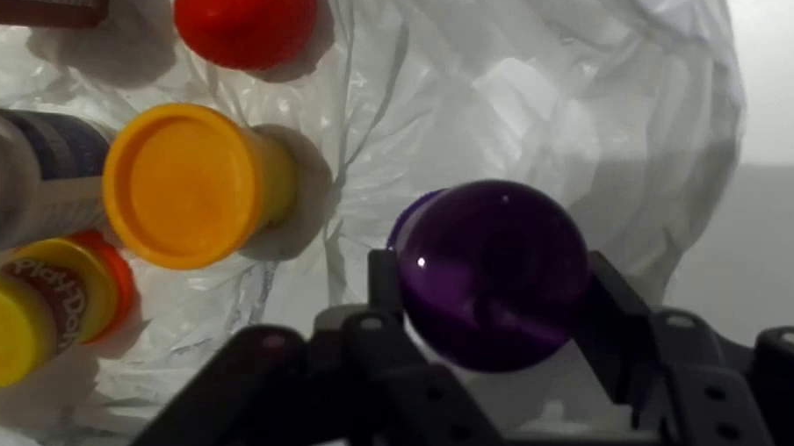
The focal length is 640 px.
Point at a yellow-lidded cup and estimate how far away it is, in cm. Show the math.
Pixel: (201, 175)
Endpoints: (158, 264), (230, 119)
Apparent size = sqrt((230 - 158)^2 + (264 - 119)^2) = 162 px
Real size ≈ 4.9 cm
Depth = focal length * real size / apparent size = 640 * 4.9 / 162 = 19.4 cm
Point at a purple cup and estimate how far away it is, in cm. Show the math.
Pixel: (486, 240)
Endpoints: (470, 183), (519, 369)
Apparent size = sqrt((519 - 470)^2 + (369 - 183)^2) = 192 px
Real size ≈ 4.4 cm
Depth = focal length * real size / apparent size = 640 * 4.4 / 192 = 14.7 cm
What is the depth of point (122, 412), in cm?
26.5
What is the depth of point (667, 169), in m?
0.174
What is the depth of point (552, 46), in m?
0.212
